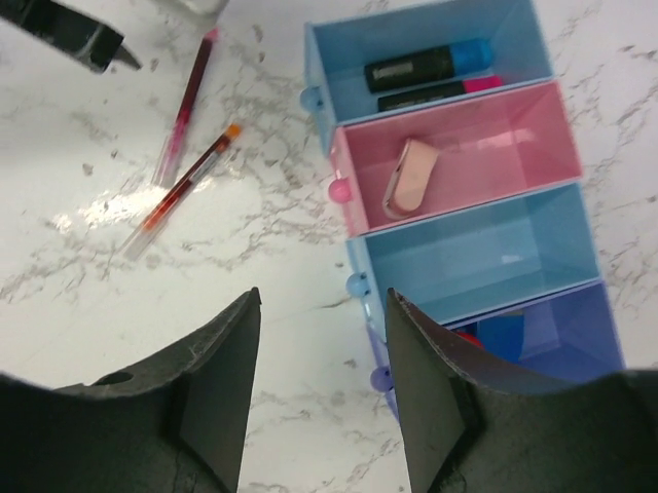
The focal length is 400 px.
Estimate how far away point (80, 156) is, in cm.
33.1
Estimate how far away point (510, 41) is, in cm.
31.8
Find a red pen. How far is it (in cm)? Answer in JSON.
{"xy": [172, 151], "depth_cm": 33.2}
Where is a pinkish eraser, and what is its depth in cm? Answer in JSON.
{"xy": [409, 180], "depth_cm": 30.8}
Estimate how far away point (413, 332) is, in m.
0.103
